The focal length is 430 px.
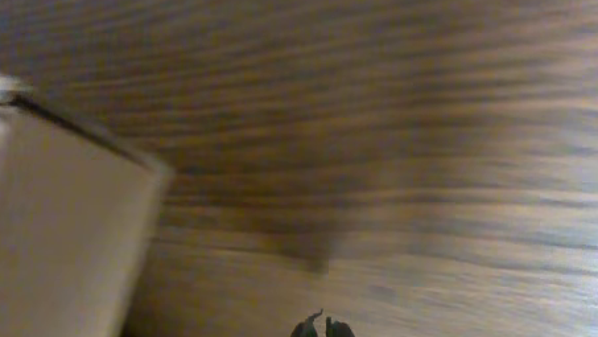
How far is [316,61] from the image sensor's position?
0.093 metres

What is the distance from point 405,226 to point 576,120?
0.040 m

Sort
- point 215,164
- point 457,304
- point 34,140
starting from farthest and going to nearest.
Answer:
point 215,164 → point 457,304 → point 34,140

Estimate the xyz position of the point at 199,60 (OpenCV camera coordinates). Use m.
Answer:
(-0.024, -0.026, 0.108)

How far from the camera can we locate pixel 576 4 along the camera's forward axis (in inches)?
2.65

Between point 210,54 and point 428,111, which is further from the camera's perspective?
point 210,54

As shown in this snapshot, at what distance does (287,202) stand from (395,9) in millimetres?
53

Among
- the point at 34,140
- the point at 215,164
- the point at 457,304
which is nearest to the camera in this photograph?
the point at 34,140

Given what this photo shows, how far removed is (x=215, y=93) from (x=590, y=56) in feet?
0.263

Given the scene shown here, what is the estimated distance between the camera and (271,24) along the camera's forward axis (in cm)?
9.5

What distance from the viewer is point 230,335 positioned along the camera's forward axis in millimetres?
143

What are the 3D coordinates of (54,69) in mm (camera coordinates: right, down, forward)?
(-75, -30, 136)

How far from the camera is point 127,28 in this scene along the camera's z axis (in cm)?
11.6

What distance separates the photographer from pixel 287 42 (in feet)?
0.311

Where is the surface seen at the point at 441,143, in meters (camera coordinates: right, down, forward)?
(0.029, -0.005, 0.086)

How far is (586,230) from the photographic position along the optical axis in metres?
0.078

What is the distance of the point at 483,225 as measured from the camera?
0.287 ft

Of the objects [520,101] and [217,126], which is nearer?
[520,101]

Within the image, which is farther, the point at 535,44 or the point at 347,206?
the point at 347,206

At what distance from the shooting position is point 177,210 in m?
0.132

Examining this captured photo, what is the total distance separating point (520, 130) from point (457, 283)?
3.8cm

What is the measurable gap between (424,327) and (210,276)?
68mm

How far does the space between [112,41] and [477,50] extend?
0.309 feet
